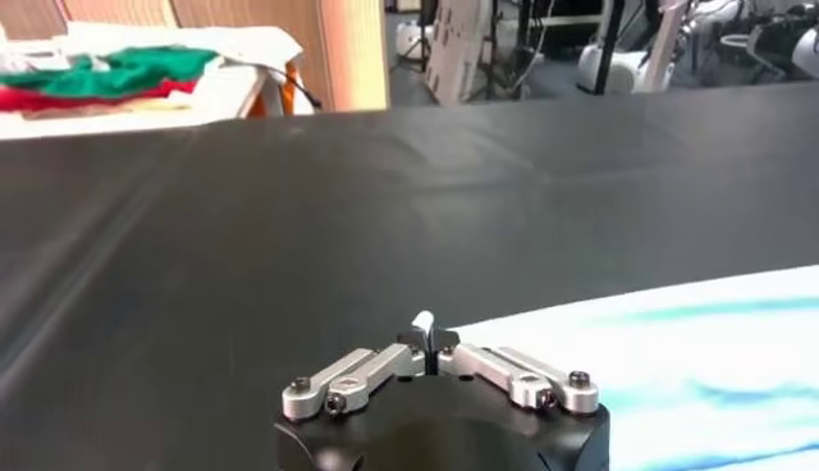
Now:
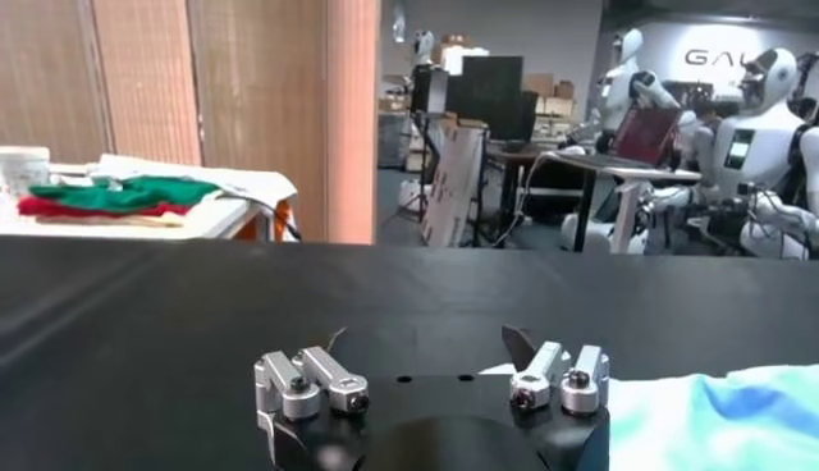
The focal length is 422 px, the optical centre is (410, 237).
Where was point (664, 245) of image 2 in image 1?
[691, 72]
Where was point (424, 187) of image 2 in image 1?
[424, 29]
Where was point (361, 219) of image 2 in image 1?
[370, 75]
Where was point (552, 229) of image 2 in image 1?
[567, 66]
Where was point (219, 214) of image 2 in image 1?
[229, 87]
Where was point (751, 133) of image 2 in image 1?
out of view
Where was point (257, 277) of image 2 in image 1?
[310, 162]
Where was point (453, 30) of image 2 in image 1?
out of view
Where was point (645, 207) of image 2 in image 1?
[685, 28]
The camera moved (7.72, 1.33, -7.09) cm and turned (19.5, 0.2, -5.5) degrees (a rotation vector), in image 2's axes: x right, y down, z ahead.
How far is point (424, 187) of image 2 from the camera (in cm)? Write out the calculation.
Same point in image 1: (424, 29)
Lens distortion: small
With the camera's turn undone = (424, 29) rotated by (-19.5, -0.2, 5.5) degrees = (433, 189)
Parallax in x = 433 - 424 = 9 px, too small to triangulate
Depth by eye ≈ 363.2 cm
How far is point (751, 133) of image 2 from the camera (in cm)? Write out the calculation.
Same point in image 1: out of view, so can't triangulate
Depth by eye ≈ 167.2 cm
